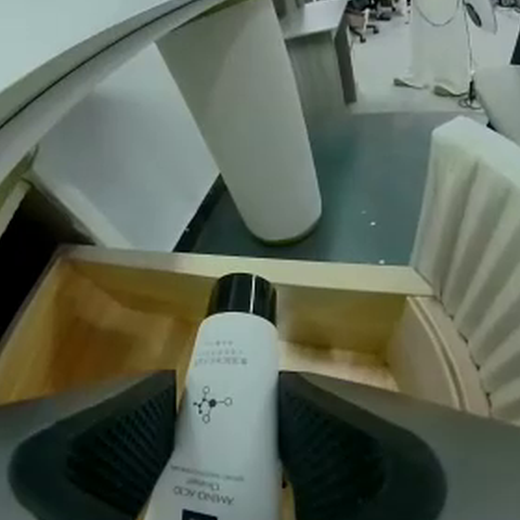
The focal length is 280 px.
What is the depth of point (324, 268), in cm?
14.1
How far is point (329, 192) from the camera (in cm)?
102.0
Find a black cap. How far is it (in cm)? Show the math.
Pixel: (236, 292)
Opposite edges: (212, 293), (275, 300)
Span in pixels = sqrt((275 - 212)**2 + (300 - 293)**2) = 63 px
True span ~ 2.7 cm
Distance = focal length * true span / span in pixels = 280 * 2.7 / 63 = 12.0 cm
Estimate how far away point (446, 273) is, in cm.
9.4
